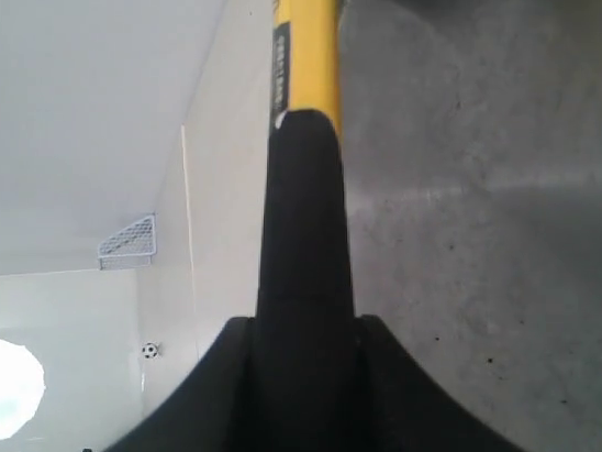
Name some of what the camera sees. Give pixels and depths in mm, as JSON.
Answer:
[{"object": "plate", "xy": [498, 183], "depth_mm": 153}, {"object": "handle", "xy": [302, 238], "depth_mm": 95}]

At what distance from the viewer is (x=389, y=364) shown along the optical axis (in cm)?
9.4

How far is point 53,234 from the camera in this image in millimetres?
1164

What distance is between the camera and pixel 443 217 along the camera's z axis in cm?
17.9

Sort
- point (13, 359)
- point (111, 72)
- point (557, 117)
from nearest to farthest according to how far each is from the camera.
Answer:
point (557, 117) → point (111, 72) → point (13, 359)

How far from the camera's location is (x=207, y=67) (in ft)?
1.96

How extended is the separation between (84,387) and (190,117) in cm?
125.1

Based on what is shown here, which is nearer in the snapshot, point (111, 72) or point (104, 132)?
point (111, 72)

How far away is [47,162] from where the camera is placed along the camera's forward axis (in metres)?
0.79

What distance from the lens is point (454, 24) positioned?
0.17m

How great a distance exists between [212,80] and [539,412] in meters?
0.49

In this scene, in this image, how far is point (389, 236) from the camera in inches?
8.29

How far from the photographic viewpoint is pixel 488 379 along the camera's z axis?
0.527 ft

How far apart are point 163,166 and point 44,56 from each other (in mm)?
385

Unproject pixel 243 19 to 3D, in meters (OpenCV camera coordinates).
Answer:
(-0.048, -0.172, 0.445)

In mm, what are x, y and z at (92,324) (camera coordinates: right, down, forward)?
(-637, 302, 1677)

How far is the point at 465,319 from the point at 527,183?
1.95 inches
